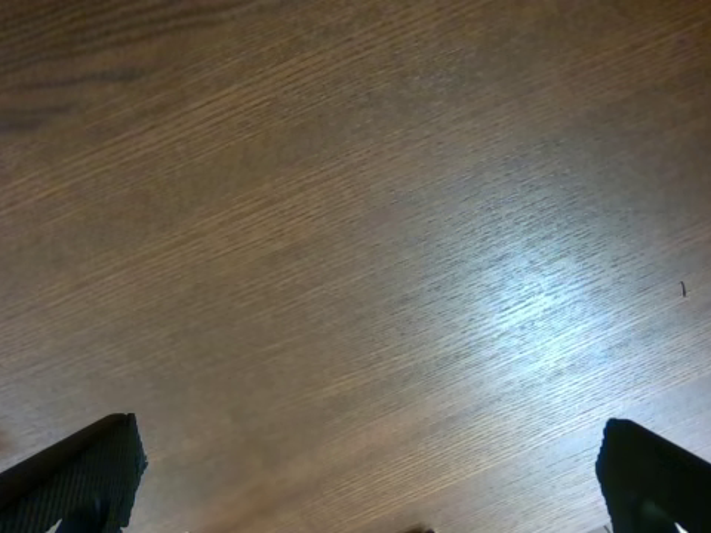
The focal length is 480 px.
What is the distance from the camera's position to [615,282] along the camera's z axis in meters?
0.27

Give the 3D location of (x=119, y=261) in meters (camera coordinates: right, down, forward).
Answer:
(-0.118, -0.003, 0.241)

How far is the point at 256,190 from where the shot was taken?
0.771 feet

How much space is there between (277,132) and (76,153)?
93mm

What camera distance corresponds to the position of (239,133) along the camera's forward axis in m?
0.23

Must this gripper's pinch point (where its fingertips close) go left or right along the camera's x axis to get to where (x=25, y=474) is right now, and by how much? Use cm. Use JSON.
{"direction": "left", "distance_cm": 4.9}

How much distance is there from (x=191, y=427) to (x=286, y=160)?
0.529ft

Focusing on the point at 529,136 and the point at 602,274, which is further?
the point at 602,274

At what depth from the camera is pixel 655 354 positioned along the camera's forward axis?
11.30 inches

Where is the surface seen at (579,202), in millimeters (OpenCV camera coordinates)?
(119, -34, 251)

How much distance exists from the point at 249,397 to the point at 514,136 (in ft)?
0.66

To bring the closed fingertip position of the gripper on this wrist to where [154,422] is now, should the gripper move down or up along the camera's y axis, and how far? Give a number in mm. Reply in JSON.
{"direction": "down", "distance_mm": 54}

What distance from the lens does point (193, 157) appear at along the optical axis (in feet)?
0.75

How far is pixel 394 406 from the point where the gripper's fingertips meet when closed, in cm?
19.6

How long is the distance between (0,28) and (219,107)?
0.09 metres

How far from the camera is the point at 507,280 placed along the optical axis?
0.861 feet

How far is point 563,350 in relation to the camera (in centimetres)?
28.0

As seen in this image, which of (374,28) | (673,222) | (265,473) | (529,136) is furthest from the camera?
(265,473)

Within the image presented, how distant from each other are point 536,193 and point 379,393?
141 mm

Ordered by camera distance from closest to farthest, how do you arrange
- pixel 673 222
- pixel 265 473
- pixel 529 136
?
pixel 529 136 → pixel 673 222 → pixel 265 473

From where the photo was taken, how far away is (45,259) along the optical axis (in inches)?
9.36

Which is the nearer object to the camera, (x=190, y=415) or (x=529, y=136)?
(x=529, y=136)

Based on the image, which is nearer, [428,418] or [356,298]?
[356,298]

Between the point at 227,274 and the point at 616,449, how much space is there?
19.9cm

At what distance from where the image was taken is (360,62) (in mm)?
220

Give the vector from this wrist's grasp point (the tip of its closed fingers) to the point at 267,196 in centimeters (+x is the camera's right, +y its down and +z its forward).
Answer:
(-4.5, -6.9, 14.2)

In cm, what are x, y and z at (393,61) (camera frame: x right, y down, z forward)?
(1.7, -9.5, 22.0)
